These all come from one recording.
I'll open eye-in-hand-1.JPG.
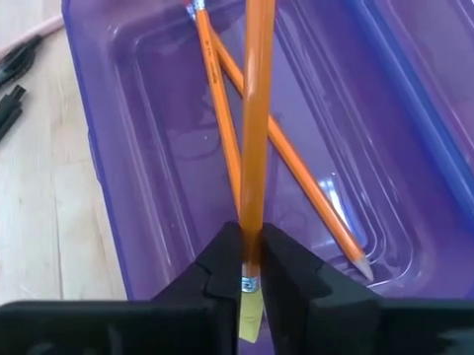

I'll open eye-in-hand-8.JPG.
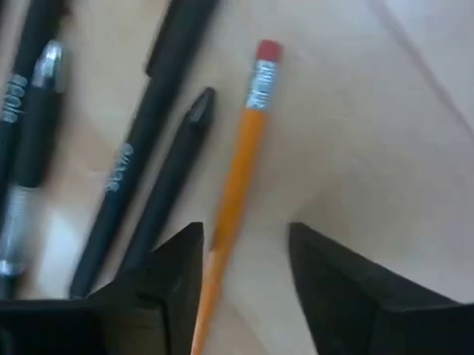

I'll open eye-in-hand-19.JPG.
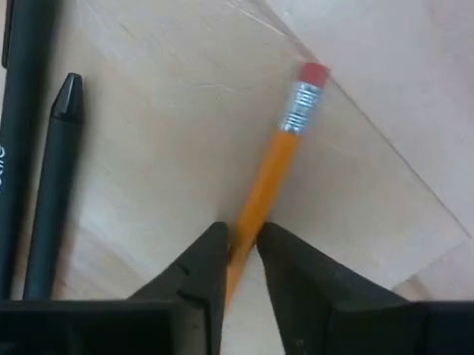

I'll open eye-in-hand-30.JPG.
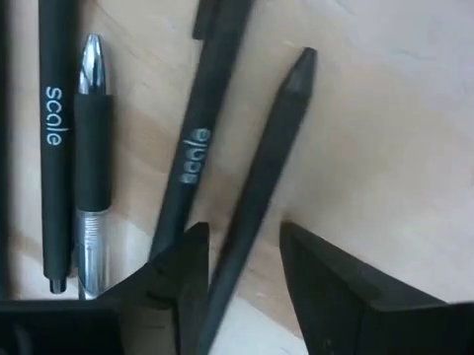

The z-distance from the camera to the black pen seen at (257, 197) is 103 mm.
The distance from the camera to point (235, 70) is 93 mm.
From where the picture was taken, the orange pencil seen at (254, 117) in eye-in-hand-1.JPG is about 89 mm away.
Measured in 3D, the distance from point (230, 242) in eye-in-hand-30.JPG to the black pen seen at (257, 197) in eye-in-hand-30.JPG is 20 mm.
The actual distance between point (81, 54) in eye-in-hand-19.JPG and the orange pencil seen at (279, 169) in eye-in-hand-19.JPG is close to 63 mm.
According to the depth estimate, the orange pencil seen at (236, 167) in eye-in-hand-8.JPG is 106 mm from the camera.
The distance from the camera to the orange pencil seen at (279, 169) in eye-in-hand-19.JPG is 91 mm.
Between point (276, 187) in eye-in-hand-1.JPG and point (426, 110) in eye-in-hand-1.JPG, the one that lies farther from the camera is point (276, 187) in eye-in-hand-1.JPG.
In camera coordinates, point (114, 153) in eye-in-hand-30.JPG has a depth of 105 mm.
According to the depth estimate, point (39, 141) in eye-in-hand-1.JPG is 197 mm from the camera.
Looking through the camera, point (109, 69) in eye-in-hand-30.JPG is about 95 mm away.
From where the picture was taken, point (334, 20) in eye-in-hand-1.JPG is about 178 mm away.
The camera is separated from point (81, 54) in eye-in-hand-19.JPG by 84 mm.
